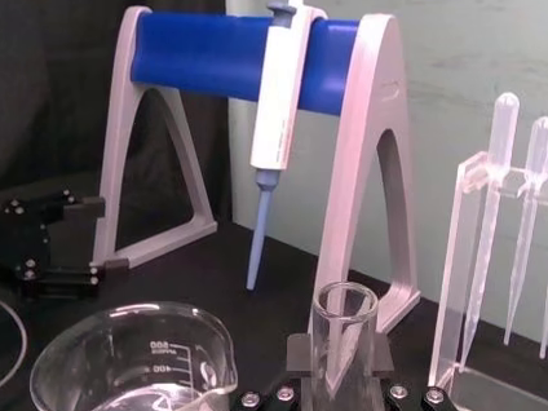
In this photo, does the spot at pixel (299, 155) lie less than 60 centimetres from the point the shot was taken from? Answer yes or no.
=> No
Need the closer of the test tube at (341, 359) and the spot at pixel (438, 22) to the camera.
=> The test tube at (341, 359)
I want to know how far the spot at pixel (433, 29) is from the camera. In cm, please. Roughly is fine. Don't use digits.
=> Seventy-three centimetres
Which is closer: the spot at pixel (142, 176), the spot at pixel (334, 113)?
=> The spot at pixel (334, 113)
